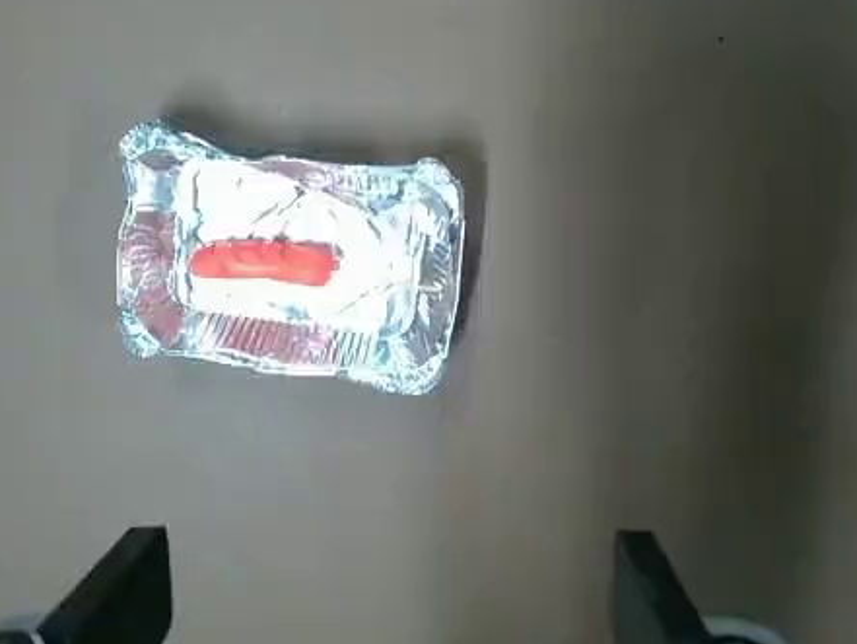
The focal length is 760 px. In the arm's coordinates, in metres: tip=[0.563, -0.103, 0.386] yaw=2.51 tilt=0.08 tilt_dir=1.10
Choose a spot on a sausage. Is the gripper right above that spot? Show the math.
Sausage: at (261, 259)
Spot straight below the gripper: (426, 259)
Error right in the picture ≈ -0.112 m
Error up in the picture ≈ 0.000 m
Picture right, in the arm's axes = (cos(yaw), sin(yaw)) = (cos(2.51), sin(2.51)) = (-0.807, 0.590)
Picture up, in the arm's axes = (-sin(yaw), cos(yaw)) = (-0.590, -0.807)
Move = error right × picture right + error up × picture up = -0.112 × (-0.807, 0.590) + 0.000 × (-0.590, -0.807) = (0.090, -0.066) m
Target = tip + move = (0.563, -0.103) + (0.090, -0.066) = (0.653, -0.169) m
Length of the move = √(0.090² + (-0.066)²) = 0.112 m
Lined up (within 0.02 m)? 0.112 ≥ 0.02, so no
